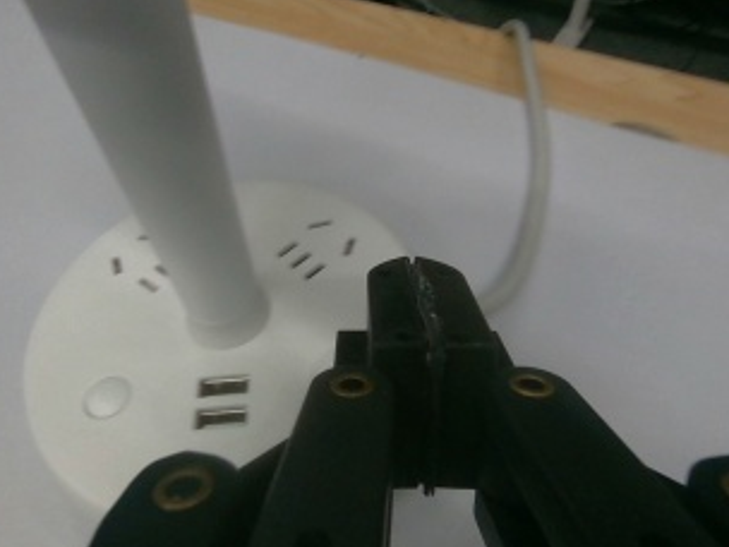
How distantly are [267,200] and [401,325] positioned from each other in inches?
4.30

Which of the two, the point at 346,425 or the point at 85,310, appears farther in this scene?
the point at 85,310

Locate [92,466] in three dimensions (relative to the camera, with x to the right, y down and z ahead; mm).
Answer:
(-66, 47, 125)

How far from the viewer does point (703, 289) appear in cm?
19.2

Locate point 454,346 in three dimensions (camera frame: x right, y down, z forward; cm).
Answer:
(1.3, 1.1, 7.6)

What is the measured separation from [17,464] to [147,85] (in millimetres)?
131

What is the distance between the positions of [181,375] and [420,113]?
177 mm

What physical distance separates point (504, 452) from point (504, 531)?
0.037ft

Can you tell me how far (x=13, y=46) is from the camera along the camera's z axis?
0.301 meters

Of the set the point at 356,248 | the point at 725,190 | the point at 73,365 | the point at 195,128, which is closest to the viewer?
the point at 195,128

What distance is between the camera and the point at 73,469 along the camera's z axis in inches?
4.93

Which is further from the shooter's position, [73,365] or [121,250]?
[121,250]

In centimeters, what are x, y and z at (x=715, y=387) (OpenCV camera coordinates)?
(11.3, 3.7, 16.8)

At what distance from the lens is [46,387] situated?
0.452 ft

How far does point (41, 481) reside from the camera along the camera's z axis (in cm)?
15.1

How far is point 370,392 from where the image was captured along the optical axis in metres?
0.070

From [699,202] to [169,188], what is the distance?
0.215m

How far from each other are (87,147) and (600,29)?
1.811 meters

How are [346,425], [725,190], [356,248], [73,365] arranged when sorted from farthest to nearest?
[725,190], [356,248], [73,365], [346,425]

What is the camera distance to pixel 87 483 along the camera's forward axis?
12.3cm

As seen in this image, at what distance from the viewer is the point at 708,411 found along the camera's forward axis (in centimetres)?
16.2

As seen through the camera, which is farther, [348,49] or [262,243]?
[348,49]

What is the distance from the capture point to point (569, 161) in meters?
0.235
